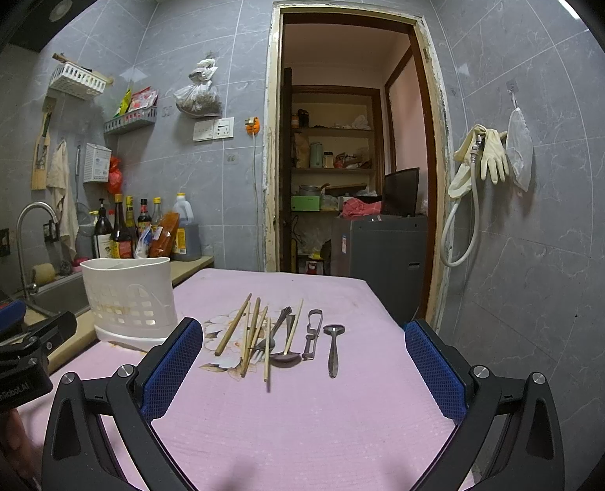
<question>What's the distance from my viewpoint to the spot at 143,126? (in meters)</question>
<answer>Close to 0.804 meters.</answer>
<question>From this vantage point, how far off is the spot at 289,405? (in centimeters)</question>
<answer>That's 20.7 centimeters.</answer>
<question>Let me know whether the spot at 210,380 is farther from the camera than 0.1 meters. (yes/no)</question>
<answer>Yes</answer>
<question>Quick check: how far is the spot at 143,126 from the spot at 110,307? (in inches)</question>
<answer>Estimated: 36.6 inches.</answer>
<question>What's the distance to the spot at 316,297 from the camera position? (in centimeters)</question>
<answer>The camera is 51.2 centimeters from the spot at 316,297.</answer>
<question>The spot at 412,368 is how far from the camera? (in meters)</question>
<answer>It's roughly 0.254 meters from the lens.</answer>
